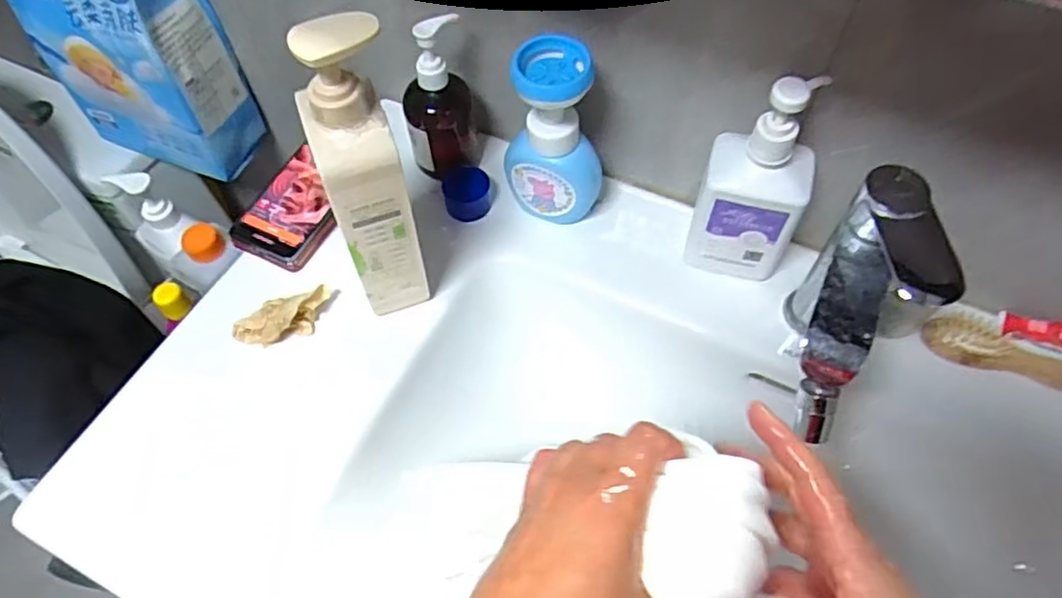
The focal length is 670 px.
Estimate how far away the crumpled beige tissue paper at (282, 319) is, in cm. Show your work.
Opposite edges: (232, 330), (330, 299)
Real size ≈ 9.0 cm
Size in the image = √((330 − 232)² + (330 − 299)²) = 103 px
Distance = focal length × real size ÷ size in the image = 670 × 9.0 ÷ 103 = 58.5 cm
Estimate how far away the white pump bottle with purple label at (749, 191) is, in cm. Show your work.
Opposite edges: (784, 75), (733, 277)
Real size ≈ 16.7 cm
Size in the image = √((784 − 733)² + (277 − 75)²) = 208 px
Distance = focal length × real size ÷ size in the image = 670 × 16.7 ÷ 208 = 53.8 cm
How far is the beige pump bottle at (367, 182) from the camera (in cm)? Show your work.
Opposite edges: (328, 15), (385, 315)
Real size ≈ 22.9 cm
Size in the image = √((385 − 328)² + (315 − 15)²) = 305 px
Distance = focal length × real size ÷ size in the image = 670 × 22.9 ÷ 305 = 50.3 cm
